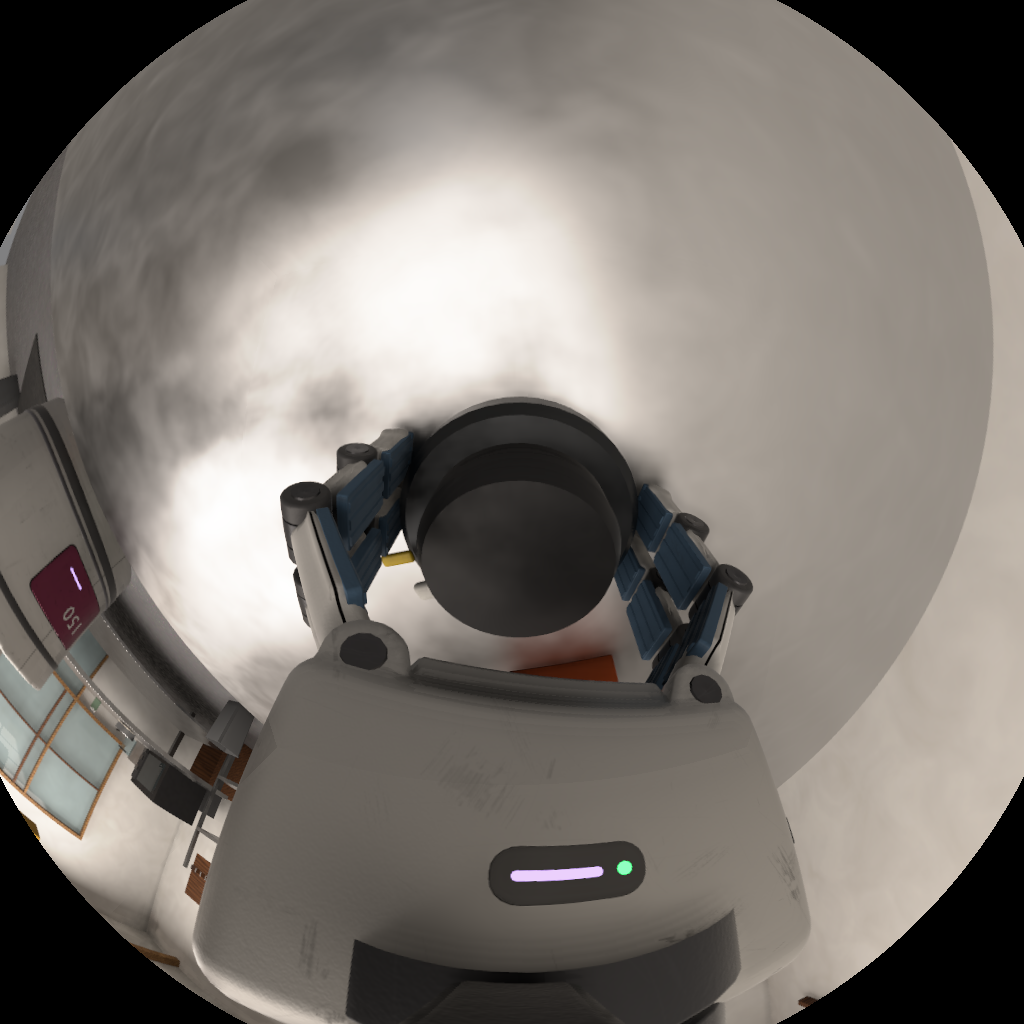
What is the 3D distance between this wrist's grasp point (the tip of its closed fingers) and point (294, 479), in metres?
0.12

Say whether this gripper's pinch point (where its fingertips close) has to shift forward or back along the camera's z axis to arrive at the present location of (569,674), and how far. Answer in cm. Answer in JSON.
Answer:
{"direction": "forward", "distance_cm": 5.2}

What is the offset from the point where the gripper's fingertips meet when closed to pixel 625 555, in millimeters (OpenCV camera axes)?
(48, 19, 4)

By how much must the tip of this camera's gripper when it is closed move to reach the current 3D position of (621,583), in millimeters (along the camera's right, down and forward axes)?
(46, 32, 2)

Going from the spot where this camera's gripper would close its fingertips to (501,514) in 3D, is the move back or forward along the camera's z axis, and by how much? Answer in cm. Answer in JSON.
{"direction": "back", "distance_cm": 4.3}

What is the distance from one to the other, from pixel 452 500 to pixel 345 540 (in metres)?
0.04

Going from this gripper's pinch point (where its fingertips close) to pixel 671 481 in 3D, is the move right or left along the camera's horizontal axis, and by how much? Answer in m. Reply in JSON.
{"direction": "right", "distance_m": 0.071}

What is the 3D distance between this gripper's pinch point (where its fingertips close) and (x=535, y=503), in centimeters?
4.5

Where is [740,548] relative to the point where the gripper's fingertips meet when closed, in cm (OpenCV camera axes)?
(12.6, 2.0, 1.9)

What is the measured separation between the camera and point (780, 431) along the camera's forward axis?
0.445 ft

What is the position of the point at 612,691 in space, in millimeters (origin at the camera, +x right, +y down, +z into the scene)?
(18, 32, 55)

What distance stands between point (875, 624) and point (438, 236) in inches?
19.75

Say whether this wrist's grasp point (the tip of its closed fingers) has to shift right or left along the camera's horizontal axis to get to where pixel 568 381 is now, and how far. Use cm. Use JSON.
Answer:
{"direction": "right", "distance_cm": 1.9}

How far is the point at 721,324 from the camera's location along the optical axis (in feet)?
0.38

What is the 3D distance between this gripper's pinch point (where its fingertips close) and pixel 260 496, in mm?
144

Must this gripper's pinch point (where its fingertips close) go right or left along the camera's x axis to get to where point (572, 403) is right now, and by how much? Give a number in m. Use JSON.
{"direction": "right", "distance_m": 0.021}

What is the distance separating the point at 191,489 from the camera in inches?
6.16

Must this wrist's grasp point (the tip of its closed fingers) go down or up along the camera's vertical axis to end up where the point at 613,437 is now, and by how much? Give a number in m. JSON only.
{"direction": "up", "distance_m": 0.032}

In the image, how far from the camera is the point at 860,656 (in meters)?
0.24

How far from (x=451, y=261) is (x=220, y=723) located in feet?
12.15
